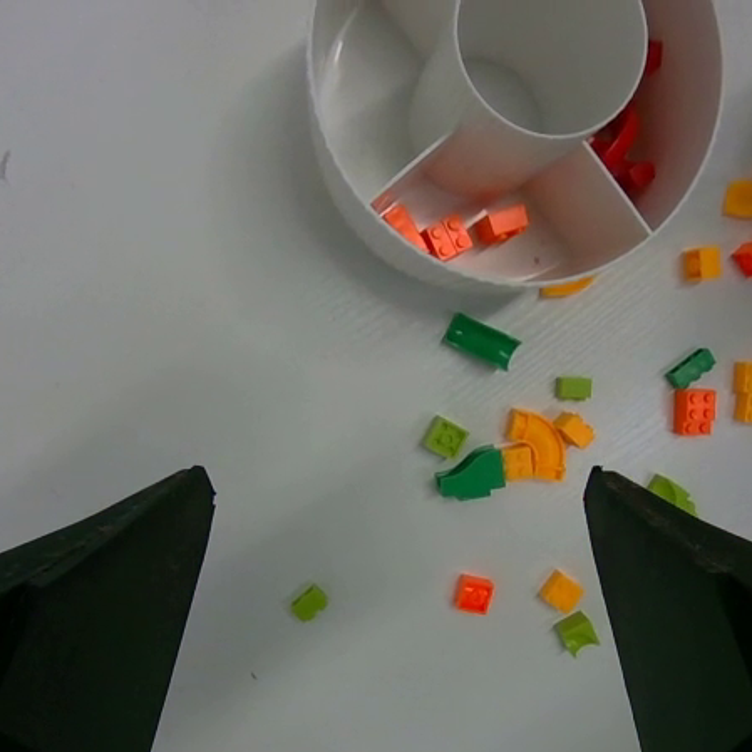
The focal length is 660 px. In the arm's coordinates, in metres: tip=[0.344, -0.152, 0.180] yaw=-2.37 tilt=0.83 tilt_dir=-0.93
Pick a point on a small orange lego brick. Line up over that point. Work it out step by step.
Small orange lego brick: pixel (695, 402)
Spot straight below the gripper: (359, 425)
Gap right in the image ≈ 0.172 m
Gap up in the image ≈ 0.009 m
Image right, in the arm's axes = (cos(yaw), sin(yaw)) = (cos(-2.37), sin(-2.37)) = (-0.717, -0.697)
Image up, in the arm's axes = (-sin(yaw), cos(yaw)) = (0.697, -0.717)
Move = gap right × image right + gap up × image up = 0.172 × (-0.717, -0.697) + 0.009 × (0.697, -0.717) = (-0.117, -0.126) m
Goal = tip + move = (0.344, -0.152) + (-0.117, -0.126) = (0.227, -0.278) m
Length of the move = √((-0.117)² + (-0.126)²) = 0.172 m
Lined up already (within 0.02 m)? 0.172 ≥ 0.02, so no
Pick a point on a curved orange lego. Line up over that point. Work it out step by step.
Curved orange lego: pixel (751, 200)
Spot straight below the gripper: (359, 425)
Gap right in the image ≈ 0.204 m
Gap up in the image ≈ 0.113 m
Image right, in the arm's axes = (cos(yaw), sin(yaw)) = (cos(-2.37), sin(-2.37)) = (-0.717, -0.697)
Image up, in the arm's axes = (-sin(yaw), cos(yaw)) = (0.697, -0.717)
Move = gap right × image right + gap up × image up = 0.204 × (-0.717, -0.697) + 0.113 × (0.697, -0.717) = (-0.068, -0.223) m
Goal = tip + move = (0.344, -0.152) + (-0.068, -0.223) = (0.276, -0.375) m
Length of the move = √((-0.068)² + (-0.223)²) = 0.233 m
Lined up already (within 0.02 m)? 0.233 ≥ 0.02, so no
